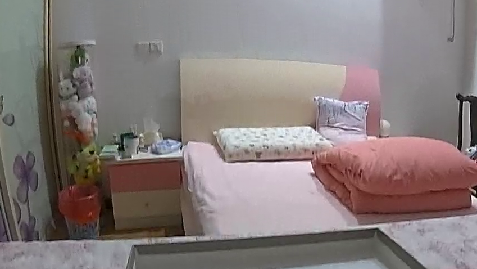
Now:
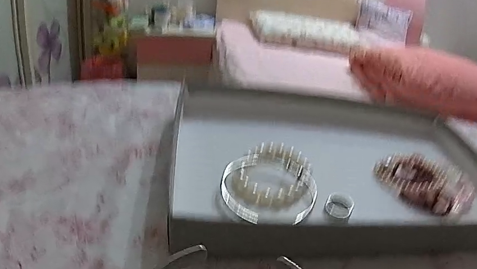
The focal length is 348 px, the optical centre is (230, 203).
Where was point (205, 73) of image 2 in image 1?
[177, 195]
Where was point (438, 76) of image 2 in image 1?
[397, 165]
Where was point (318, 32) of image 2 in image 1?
[279, 142]
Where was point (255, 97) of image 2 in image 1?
[198, 251]
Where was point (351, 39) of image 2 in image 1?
[312, 141]
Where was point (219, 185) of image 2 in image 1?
out of view
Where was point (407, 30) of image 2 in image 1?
[366, 119]
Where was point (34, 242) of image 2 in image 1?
out of view
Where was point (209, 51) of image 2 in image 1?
[178, 173]
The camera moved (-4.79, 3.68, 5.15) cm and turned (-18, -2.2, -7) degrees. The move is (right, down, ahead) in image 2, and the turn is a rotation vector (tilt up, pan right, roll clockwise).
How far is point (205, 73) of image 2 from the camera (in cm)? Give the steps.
In image 1: (177, 195)
Lens distortion: too large to triangulate
Depth by eye ≈ 193.5 cm
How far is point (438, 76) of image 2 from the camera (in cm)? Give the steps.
In image 1: (397, 165)
Lens distortion: too large to triangulate
Depth by eye ≈ 111.9 cm
